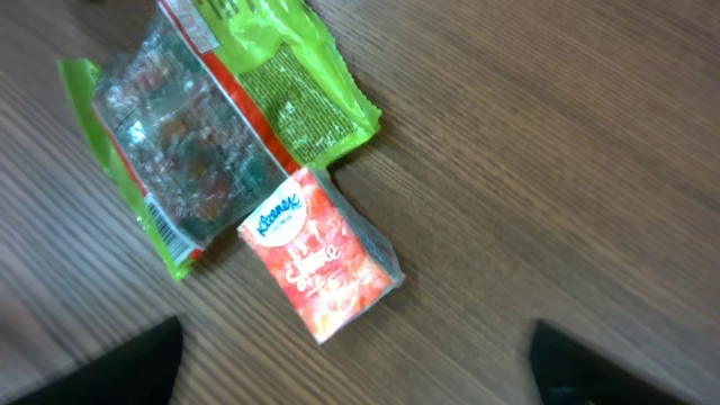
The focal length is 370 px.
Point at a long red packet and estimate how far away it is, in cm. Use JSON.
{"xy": [329, 258], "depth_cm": 17.4}
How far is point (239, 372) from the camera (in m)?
0.22
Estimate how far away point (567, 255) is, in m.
0.18
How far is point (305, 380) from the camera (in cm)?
20.7
